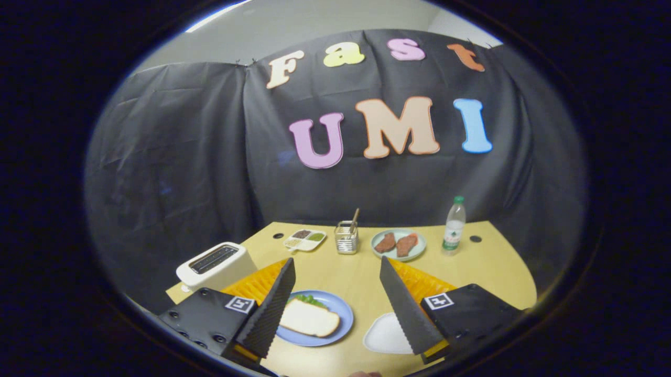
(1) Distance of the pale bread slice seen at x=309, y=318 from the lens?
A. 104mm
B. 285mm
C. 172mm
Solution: B.
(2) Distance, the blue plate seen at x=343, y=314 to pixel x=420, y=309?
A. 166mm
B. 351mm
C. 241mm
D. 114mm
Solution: B.
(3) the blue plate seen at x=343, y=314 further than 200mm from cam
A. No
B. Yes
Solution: B.
